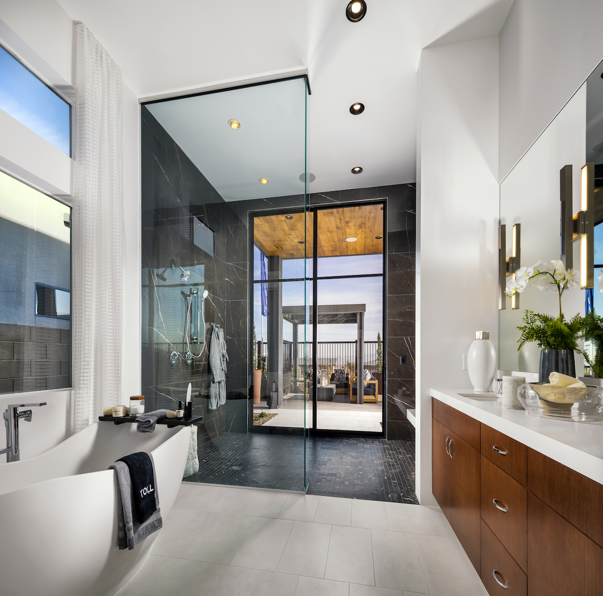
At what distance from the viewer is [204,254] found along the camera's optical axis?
2883mm

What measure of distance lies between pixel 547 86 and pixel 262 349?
2.37 metres

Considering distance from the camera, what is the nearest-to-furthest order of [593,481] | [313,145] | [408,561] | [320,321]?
[593,481], [408,561], [313,145], [320,321]

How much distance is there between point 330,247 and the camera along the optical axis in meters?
4.63

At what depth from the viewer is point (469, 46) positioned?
2545 millimetres

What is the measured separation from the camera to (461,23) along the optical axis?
2.38 meters

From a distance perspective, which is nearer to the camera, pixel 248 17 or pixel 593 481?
pixel 593 481

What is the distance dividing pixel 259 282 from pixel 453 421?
1.61 meters

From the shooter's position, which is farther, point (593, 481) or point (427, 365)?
point (427, 365)

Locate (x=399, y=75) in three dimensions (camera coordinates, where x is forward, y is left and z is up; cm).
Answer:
(279, -78, 178)

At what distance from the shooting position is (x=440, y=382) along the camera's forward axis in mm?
2449

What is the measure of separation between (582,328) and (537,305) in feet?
1.47

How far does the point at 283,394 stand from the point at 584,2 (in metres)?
2.73

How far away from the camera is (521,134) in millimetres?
2125

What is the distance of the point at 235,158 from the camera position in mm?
2855

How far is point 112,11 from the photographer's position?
7.51 ft

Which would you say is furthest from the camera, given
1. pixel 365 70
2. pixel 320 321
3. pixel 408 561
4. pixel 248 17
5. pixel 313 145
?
pixel 320 321

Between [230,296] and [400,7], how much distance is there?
226cm

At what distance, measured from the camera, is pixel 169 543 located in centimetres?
196

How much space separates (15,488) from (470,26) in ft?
12.6

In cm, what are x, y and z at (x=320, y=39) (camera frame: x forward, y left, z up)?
(247, -13, 183)

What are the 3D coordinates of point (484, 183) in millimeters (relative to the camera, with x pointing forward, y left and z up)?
(2494, -1309, 817)

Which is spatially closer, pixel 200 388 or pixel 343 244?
pixel 200 388
